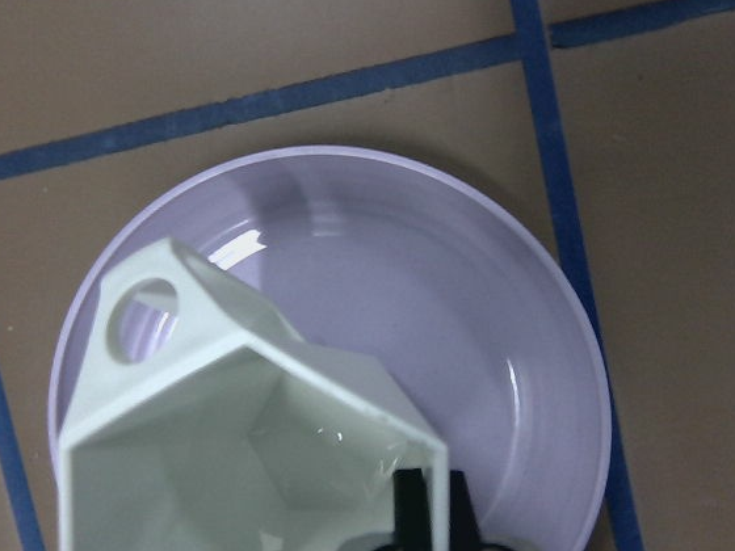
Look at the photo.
What's the z-distance of the point at (84, 92) from the camera (millimeters)? Leave out the unit. Answer: 238
What's the z-distance of the point at (601, 404) from the camera (millimeters)? Leave out the unit. Answer: 203
What's the z-distance of the point at (491, 385) from the camera (millimeters)? Leave out the unit. Answer: 226
